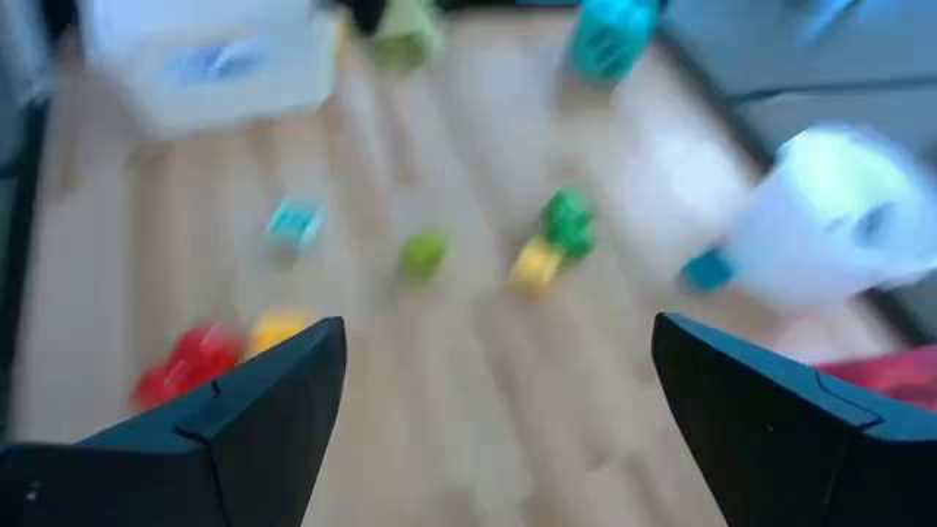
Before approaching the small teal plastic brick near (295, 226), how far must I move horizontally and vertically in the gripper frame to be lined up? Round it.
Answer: left by 15 cm; down by 6 cm
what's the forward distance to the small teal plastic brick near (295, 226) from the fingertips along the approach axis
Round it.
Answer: 28 cm
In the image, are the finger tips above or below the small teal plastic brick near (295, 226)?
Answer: below
